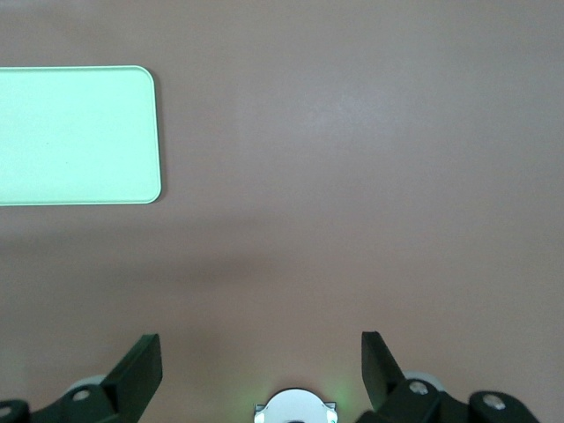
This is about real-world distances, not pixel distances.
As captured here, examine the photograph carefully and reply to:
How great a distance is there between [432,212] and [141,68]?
2.114 feet

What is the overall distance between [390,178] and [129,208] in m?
0.537

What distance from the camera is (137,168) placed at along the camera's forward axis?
683 mm

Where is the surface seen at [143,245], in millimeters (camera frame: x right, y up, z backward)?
(-295, -68, -711)

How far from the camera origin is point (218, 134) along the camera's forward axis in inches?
26.64

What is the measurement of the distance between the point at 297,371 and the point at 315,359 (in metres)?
0.048

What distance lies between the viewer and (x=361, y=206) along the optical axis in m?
0.699

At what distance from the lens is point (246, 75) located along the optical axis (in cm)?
65.9

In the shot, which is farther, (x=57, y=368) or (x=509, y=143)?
(x=57, y=368)

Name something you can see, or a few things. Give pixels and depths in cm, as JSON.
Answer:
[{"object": "tray", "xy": [78, 136], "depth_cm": 67.2}]

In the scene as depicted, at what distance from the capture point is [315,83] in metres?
0.661

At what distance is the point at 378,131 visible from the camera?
2.216 ft

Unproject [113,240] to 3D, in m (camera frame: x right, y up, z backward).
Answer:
(-0.357, -0.057, -0.710)

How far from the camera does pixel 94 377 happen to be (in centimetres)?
75.9

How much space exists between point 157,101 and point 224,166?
181mm

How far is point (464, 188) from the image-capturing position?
27.27 inches

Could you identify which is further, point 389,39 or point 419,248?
point 419,248
